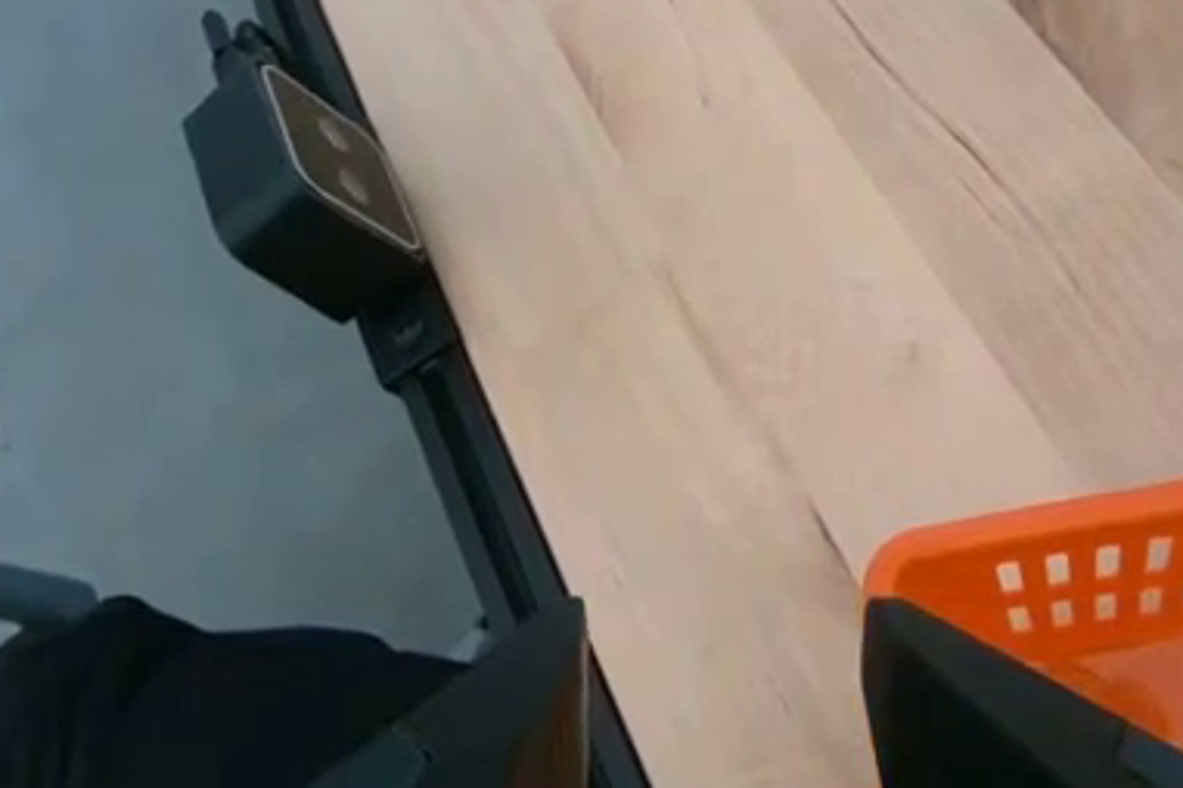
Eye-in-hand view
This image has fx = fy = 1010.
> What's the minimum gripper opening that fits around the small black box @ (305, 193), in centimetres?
6.2 centimetres
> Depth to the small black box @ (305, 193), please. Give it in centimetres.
22.0 centimetres
